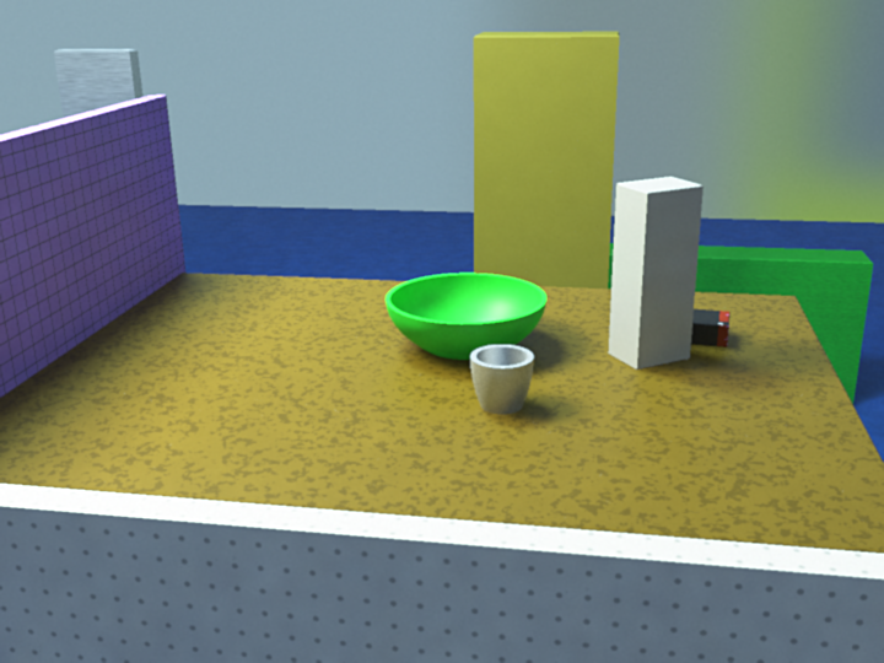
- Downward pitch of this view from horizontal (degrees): 20
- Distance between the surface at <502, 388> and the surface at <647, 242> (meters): 0.20
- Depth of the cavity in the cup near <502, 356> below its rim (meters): 0.04
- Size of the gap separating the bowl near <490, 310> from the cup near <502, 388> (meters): 0.05
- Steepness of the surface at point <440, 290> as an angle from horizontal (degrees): 68
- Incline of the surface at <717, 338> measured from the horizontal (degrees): 90
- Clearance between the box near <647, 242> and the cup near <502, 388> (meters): 0.13
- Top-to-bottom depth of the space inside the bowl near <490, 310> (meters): 0.05
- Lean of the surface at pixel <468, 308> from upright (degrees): 45
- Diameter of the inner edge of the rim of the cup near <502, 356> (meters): 0.05
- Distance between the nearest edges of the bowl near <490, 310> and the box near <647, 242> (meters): 0.06
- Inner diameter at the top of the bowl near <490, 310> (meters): 0.15
